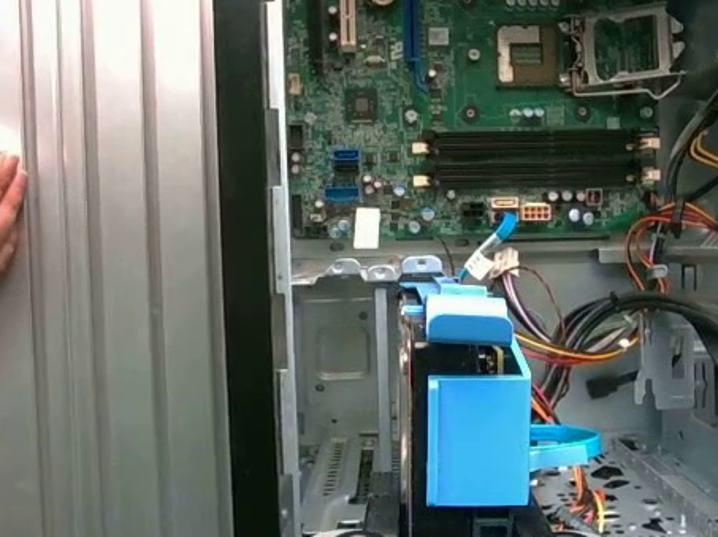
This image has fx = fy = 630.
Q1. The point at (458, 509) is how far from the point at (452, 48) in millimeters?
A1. 346 mm.

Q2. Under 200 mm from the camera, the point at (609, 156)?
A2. No.

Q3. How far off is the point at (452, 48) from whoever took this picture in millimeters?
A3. 405 mm.

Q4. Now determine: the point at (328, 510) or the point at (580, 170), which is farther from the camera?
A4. The point at (580, 170).

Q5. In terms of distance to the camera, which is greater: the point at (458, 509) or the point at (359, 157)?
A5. The point at (359, 157).

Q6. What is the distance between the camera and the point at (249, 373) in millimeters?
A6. 259 mm.

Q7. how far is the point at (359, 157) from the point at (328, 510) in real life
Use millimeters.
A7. 214 mm.

